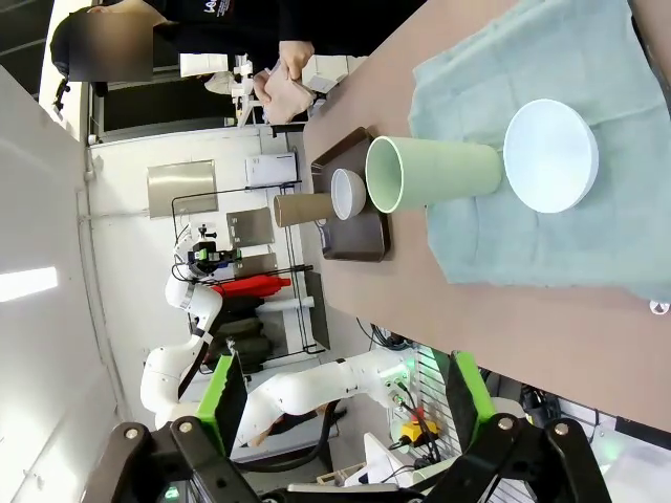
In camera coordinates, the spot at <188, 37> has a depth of 75 cm.
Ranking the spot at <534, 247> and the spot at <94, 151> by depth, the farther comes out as the spot at <94, 151>.
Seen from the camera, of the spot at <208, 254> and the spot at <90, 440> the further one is the spot at <90, 440>.
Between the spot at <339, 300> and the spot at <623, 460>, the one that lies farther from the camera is the spot at <339, 300>.
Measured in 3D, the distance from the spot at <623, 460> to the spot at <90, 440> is 415 cm.
